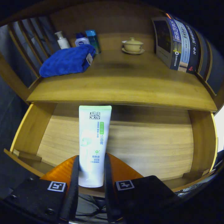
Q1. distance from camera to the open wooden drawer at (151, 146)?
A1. 270 millimeters.

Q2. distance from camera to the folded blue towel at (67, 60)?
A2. 252 millimeters.

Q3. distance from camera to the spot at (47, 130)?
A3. 322 millimeters.

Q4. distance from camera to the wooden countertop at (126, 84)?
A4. 231 millimeters.

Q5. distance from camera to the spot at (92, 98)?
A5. 211 millimeters.

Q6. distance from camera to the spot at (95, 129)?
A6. 123 millimeters.

